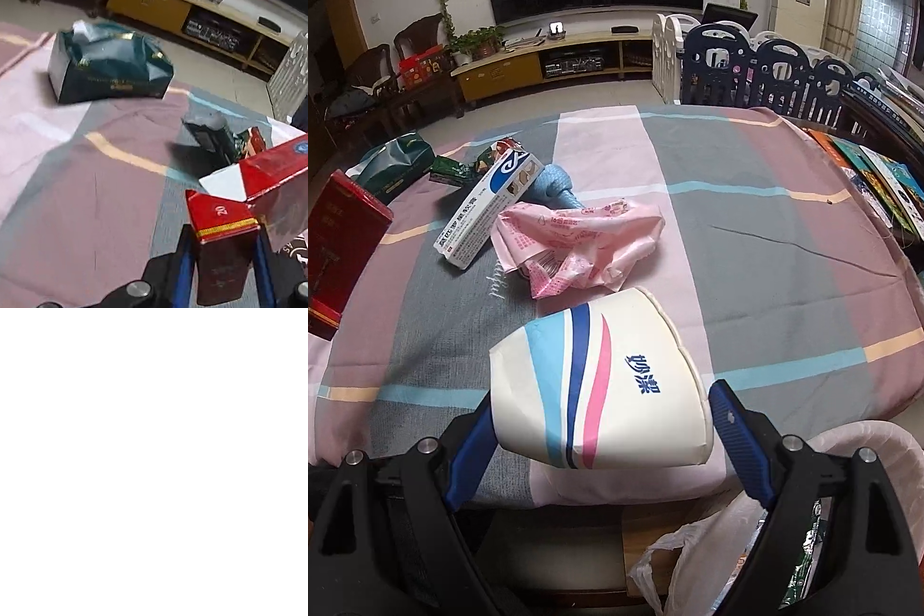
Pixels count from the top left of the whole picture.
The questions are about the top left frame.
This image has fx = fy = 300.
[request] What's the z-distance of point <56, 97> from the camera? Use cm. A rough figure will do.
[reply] 37 cm
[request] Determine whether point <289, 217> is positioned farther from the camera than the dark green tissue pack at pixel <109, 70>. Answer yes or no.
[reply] no
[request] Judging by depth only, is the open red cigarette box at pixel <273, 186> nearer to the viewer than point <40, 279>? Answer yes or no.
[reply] yes
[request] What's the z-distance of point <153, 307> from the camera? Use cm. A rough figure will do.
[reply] 7 cm
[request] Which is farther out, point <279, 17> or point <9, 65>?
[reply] point <279, 17>
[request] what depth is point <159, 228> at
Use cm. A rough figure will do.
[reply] 27 cm
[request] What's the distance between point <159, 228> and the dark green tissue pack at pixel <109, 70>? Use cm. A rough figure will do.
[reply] 20 cm
